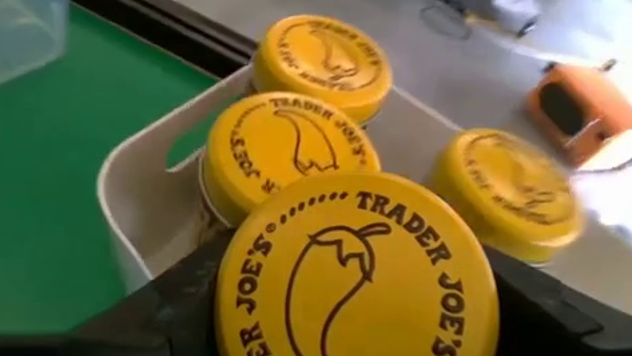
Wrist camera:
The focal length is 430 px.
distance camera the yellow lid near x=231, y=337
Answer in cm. 6.9 cm
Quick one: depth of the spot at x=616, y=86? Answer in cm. 216.8 cm
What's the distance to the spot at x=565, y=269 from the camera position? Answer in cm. 18.1 cm
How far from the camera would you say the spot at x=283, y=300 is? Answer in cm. 7.0 cm
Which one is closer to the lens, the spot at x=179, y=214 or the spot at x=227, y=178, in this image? The spot at x=227, y=178
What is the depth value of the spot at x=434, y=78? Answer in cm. 211.4 cm
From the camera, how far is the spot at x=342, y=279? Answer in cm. 7.1 cm
